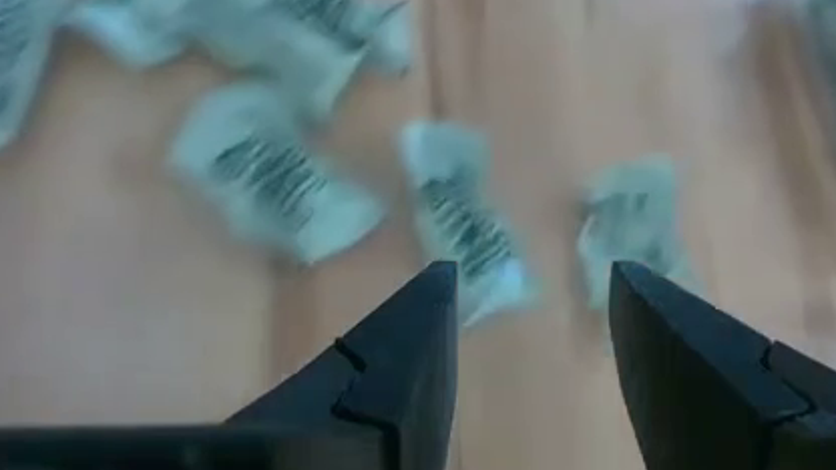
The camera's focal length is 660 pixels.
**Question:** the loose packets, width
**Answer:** 2.6 centimeters

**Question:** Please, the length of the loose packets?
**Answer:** 5.2 centimeters

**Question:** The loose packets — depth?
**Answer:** 16.2 centimeters

